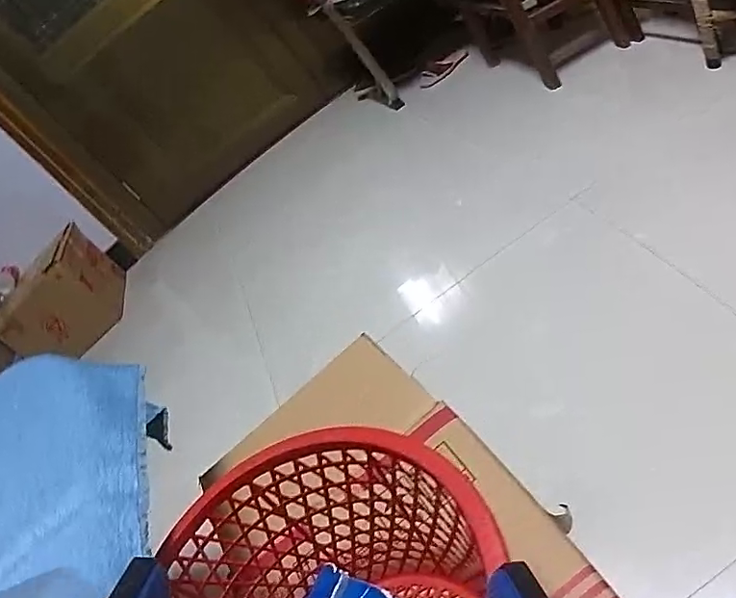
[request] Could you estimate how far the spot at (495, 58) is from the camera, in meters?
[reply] Somewhere near 1.998 m.
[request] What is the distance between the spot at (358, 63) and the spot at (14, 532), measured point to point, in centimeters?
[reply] Straight line: 256.4 cm.
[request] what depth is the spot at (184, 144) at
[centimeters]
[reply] The spot at (184, 144) sits about 252.3 cm away.
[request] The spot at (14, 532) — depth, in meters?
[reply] 0.375 m.
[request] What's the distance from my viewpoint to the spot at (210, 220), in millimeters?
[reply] Estimated at 2434 mm.
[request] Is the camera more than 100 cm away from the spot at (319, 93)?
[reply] Yes.
